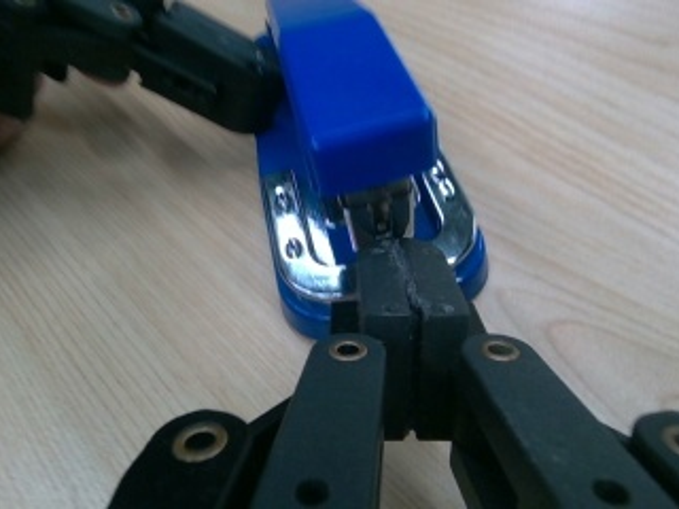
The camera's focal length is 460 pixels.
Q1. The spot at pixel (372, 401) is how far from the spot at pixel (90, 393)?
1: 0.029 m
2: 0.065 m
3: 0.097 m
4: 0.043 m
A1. 3: 0.097 m

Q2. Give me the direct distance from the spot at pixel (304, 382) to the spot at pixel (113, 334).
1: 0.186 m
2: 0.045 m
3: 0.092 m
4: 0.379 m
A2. 3: 0.092 m

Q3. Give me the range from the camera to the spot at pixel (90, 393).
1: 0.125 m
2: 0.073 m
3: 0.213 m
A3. 1: 0.125 m

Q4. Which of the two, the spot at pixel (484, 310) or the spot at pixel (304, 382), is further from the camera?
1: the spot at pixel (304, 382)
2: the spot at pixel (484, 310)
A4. 2: the spot at pixel (484, 310)

